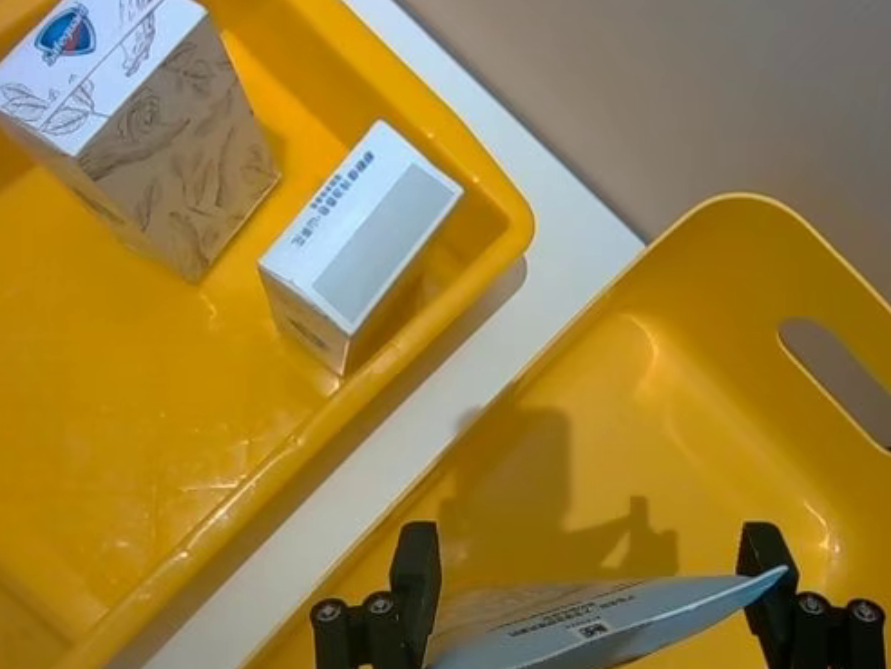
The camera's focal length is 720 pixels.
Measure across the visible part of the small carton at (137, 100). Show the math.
Physical size: about 9.9 cm
Endpoints: (46, 16), (254, 208)
Apparent size = sqrt((254 - 46)^2 + (208 - 16)^2) = 283 px
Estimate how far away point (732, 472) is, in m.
0.35
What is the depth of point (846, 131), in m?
0.23
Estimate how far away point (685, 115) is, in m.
0.28
